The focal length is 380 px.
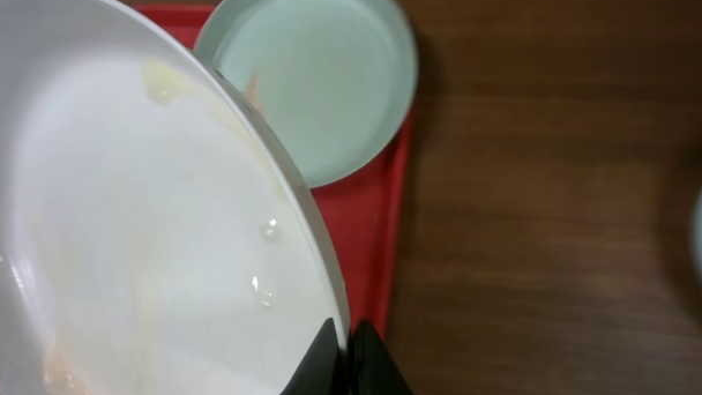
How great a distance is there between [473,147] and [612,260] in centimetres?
12.7

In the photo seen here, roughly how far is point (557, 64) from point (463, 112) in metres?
0.084

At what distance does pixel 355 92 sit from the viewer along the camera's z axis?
0.311 meters

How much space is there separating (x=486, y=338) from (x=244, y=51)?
303 millimetres

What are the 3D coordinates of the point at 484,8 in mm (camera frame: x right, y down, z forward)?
(113, -160, 317)

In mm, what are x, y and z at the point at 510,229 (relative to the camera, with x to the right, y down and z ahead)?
(119, 24, 280)

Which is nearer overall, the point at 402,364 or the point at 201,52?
the point at 402,364

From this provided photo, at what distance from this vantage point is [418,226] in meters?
0.290

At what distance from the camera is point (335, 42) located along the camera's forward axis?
320mm

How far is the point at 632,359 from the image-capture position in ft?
0.832

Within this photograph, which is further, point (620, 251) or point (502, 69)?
point (502, 69)

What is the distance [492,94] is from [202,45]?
0.792 ft

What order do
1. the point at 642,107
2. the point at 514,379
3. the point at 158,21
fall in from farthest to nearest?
1. the point at 158,21
2. the point at 642,107
3. the point at 514,379

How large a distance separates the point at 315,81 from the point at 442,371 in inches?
9.76

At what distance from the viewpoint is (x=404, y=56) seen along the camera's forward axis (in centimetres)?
29.6

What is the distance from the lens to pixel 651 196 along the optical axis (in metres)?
0.272

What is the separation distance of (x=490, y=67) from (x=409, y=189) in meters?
0.122

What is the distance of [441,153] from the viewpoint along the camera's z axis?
0.979ft

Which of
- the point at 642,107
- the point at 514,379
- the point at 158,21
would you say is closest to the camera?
the point at 514,379

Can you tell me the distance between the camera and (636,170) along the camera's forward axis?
0.277 m

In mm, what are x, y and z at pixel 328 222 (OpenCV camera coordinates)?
(-18, 20, 297)

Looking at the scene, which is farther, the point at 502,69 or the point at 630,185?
the point at 502,69

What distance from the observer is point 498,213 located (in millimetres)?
284
